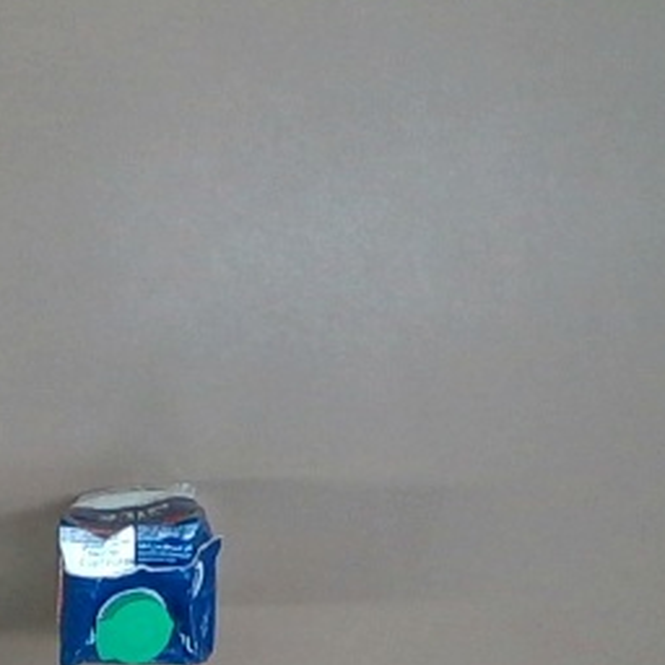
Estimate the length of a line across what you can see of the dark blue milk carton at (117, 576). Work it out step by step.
True span ≈ 7.1 cm
Endpoints: (61, 576), (214, 576)
Span in the image = 214 - 61 = 153 px
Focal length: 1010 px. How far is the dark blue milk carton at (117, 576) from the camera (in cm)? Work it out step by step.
Depth = focal length · true span / span in the image = 1010 · 7.1 / 153 = 46.9 cm
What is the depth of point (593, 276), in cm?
62.7
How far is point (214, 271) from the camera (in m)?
0.624
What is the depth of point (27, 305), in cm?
62.5
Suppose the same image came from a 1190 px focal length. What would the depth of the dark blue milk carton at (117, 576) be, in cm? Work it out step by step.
Depth = focal length · true span / span in the image = 1190 · 7.1 / 153 = 55.2 cm
